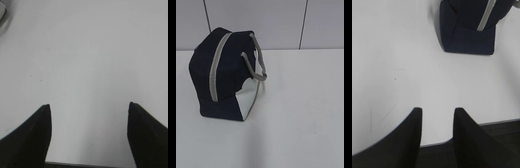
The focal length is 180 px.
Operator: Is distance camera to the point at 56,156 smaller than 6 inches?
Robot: No
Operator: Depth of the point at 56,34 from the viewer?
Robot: In this image, the depth of the point at 56,34 is roughly 19.5 inches.
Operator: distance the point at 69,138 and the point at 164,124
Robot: A straight line from the point at 69,138 to the point at 164,124 would be 7.1 inches long.
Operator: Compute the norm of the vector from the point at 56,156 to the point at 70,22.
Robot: The real-world distance between the point at 56,156 and the point at 70,22 is approximately 14.3 inches.
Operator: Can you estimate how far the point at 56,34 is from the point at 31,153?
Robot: Going straight from the point at 31,153 to the point at 56,34 covers 17.5 inches.
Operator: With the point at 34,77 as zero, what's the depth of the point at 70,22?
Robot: Subtracting the depth of the point at 34,77 from that of the point at 70,22 gives 4.0 inches.
